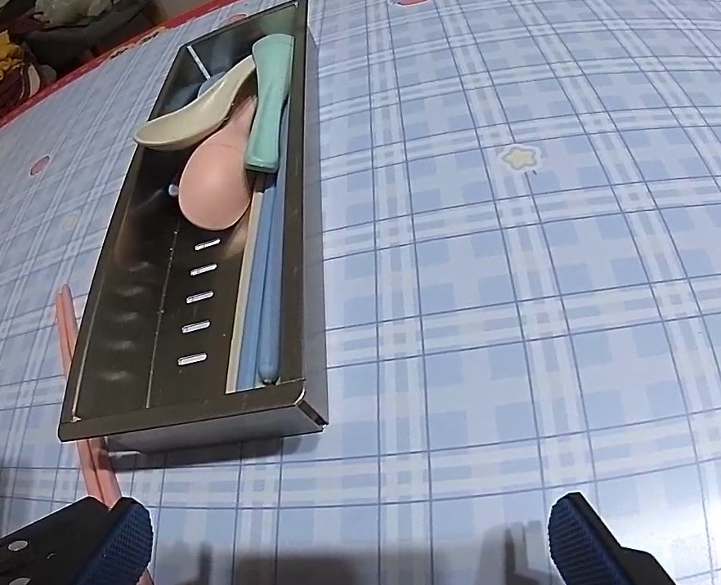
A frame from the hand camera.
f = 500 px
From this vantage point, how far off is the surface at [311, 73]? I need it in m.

0.258 m

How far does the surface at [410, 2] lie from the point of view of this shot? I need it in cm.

33.1 cm

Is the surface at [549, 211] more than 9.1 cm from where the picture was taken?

yes

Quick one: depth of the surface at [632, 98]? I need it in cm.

21.5 cm

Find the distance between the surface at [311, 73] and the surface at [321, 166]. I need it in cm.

6.0 cm

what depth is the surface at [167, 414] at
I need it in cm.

13.9 cm

